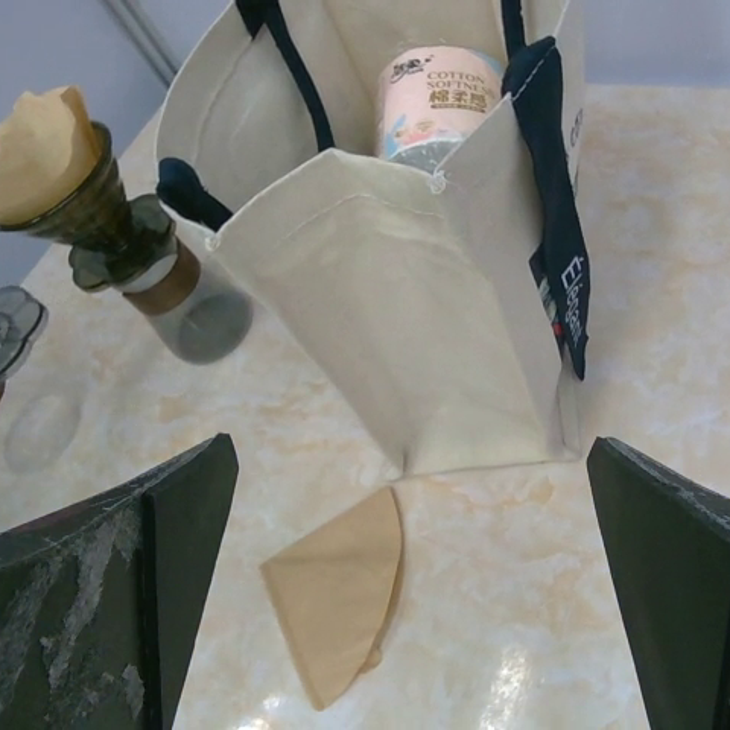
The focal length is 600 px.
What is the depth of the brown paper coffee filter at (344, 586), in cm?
44.7
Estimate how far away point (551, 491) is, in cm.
41.9
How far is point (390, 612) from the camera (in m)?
0.409
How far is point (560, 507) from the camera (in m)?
0.412
